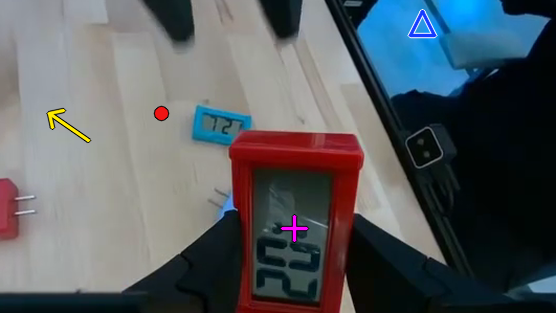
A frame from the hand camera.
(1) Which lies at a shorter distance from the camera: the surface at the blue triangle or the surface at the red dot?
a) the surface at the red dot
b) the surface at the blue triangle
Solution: a
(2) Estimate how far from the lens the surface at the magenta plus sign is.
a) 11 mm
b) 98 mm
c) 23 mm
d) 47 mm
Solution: b
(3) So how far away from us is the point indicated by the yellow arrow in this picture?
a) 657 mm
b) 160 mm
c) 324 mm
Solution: c
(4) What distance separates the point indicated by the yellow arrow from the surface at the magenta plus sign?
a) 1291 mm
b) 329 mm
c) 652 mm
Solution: b
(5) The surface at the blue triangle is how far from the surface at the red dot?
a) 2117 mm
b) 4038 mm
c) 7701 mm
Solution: a
